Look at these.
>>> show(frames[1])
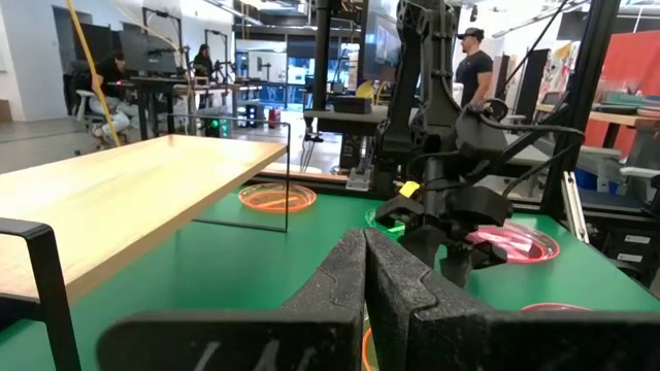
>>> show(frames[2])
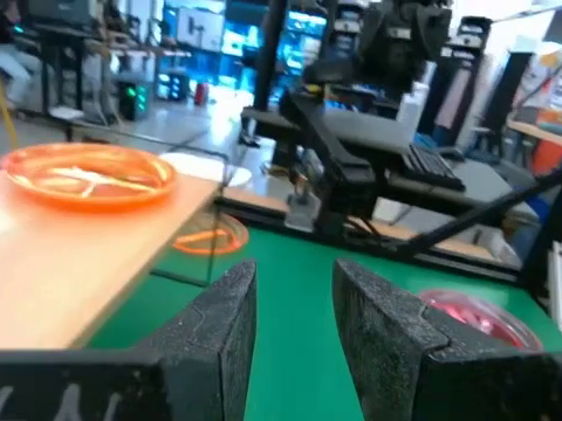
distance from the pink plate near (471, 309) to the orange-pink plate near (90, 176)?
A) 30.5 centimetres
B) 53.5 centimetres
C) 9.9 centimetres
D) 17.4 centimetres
B
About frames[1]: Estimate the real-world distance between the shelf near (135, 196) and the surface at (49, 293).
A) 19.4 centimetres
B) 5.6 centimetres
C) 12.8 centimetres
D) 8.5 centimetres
C
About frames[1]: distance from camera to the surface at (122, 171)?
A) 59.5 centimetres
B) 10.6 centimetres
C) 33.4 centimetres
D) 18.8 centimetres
C
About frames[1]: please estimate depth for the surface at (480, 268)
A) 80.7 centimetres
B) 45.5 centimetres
B
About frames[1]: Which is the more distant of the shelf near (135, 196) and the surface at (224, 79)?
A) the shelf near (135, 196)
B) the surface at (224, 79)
B
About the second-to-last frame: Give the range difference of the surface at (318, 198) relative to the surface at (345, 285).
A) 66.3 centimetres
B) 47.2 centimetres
A
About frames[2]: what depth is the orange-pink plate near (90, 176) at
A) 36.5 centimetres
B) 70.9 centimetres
A
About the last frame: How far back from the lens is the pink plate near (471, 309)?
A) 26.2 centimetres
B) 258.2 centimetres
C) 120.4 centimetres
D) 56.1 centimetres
D
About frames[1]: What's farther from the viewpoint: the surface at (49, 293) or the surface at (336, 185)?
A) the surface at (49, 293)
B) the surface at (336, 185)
B
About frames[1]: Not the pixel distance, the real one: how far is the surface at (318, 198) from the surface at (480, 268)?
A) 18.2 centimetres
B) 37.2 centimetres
B
